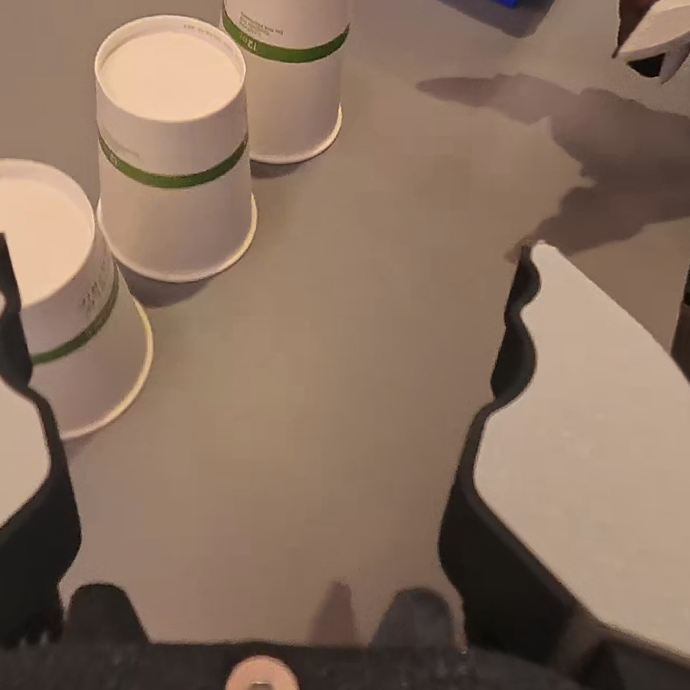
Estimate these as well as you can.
[request] Tell me the distance from the viewpoint to the spot at (14, 22).
[reply] 36.3 centimetres
[request] Which object, the spot at (526, 687) or the spot at (492, 40), has more distance to the camera?
[reply] the spot at (492, 40)
[request] How far is the spot at (14, 22) from the spot at (639, 31)?
[reply] 36.8 centimetres
